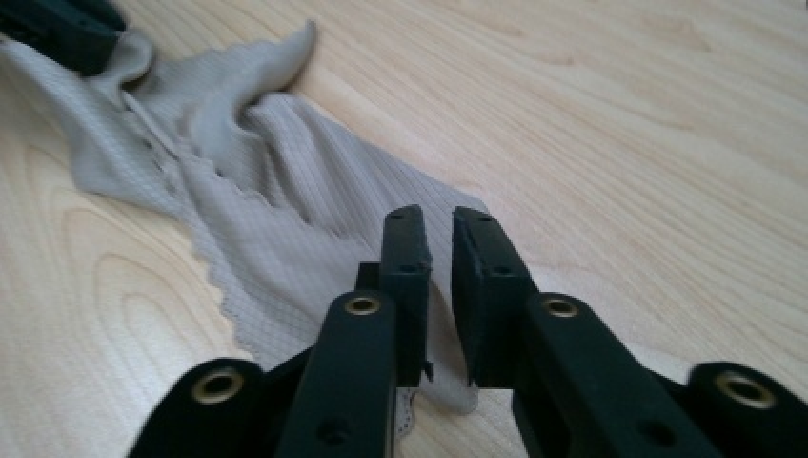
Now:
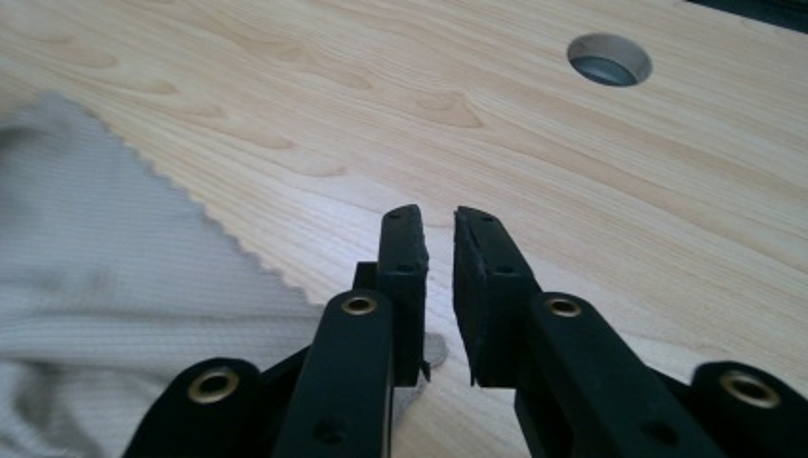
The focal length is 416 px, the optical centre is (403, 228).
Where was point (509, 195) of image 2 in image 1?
[738, 113]
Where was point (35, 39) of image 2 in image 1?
out of view
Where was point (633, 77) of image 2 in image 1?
out of view
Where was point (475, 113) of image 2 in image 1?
[703, 39]
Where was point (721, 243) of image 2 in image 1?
out of view
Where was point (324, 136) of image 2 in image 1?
[553, 31]
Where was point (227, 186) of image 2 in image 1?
[463, 52]
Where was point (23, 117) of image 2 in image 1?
out of view
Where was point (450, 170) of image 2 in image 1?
[677, 81]
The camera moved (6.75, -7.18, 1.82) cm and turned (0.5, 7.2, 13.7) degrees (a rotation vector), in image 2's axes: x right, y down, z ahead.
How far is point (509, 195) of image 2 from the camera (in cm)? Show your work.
Match in image 1: (738, 113)
Lens distortion: small
Corrected for the turn = (738, 113) rotated by (-0.5, -7.2, -13.7) degrees = (627, 62)
Disparity in y = 62 - 195 = -133 px
Pixels from centre = 62 - 228 = -166 px
Depth = (focal length * move down - pixels from centre * move ahead) / disparity = (416 * (-7.18) - (-166) * 1.82) / (-133) = (-2986.88 - (-302.12)) / (-133) = -2684.76 / (-133) = 20.2 cm
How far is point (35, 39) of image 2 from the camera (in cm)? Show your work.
Match in image 1: out of view, so can't triangulate
Estimated depth: about 26.1 cm
